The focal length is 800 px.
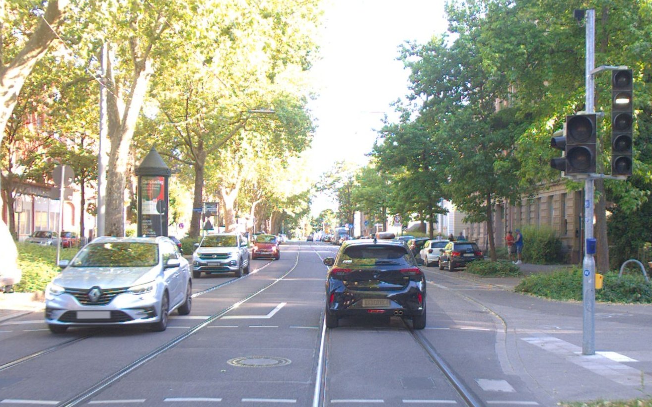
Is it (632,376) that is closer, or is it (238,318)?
(632,376)

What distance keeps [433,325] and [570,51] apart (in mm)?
12153

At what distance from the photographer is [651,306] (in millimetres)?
17351

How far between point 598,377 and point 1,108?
658 inches

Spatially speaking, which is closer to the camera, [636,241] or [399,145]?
[636,241]

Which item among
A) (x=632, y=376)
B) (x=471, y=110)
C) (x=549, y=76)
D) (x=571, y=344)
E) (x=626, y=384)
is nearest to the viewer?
(x=626, y=384)

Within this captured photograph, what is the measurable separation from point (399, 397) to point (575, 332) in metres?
6.19

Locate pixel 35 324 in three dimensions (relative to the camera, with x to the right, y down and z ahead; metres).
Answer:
(-5.03, 2.01, 13.96)

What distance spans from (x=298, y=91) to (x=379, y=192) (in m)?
17.8

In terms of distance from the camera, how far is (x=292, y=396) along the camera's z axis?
7.58 m

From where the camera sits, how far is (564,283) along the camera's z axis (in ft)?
69.5

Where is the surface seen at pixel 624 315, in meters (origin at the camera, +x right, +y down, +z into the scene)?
(5.84, 2.08, 15.46)

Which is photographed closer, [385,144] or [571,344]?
[571,344]

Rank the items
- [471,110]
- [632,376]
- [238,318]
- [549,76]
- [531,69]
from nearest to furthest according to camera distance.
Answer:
[632,376] < [238,318] < [549,76] < [531,69] < [471,110]

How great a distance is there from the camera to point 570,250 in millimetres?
40513

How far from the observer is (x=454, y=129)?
1256 inches

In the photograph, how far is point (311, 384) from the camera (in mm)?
8132

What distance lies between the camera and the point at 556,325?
1381cm

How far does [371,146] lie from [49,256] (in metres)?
30.7

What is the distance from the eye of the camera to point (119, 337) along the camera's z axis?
11.9 meters

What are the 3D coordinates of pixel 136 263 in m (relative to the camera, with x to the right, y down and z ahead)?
(-3.17, 0.96, 13.50)

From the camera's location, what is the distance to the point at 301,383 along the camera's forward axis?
26.8ft

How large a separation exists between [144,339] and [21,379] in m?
3.24
